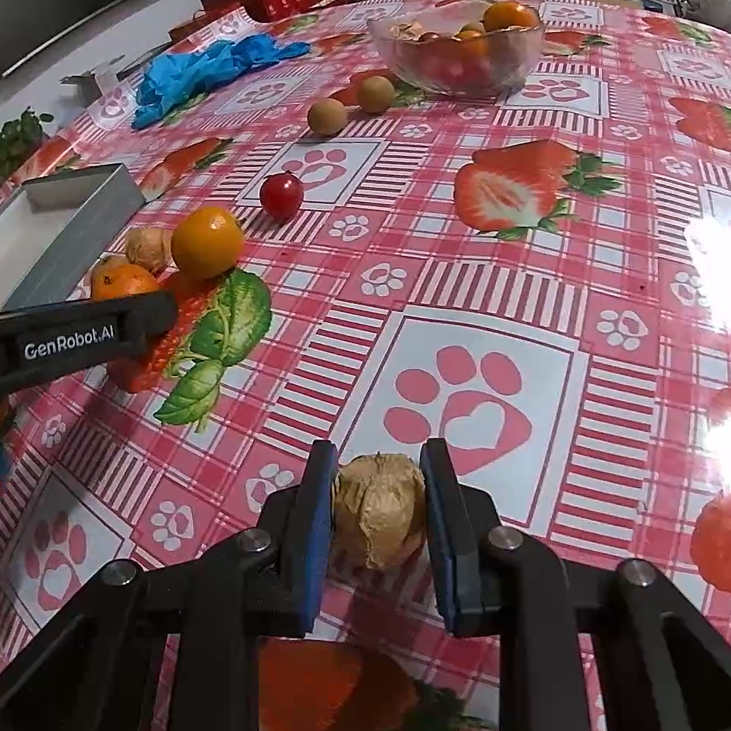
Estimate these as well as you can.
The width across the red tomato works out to 2.3 centimetres.
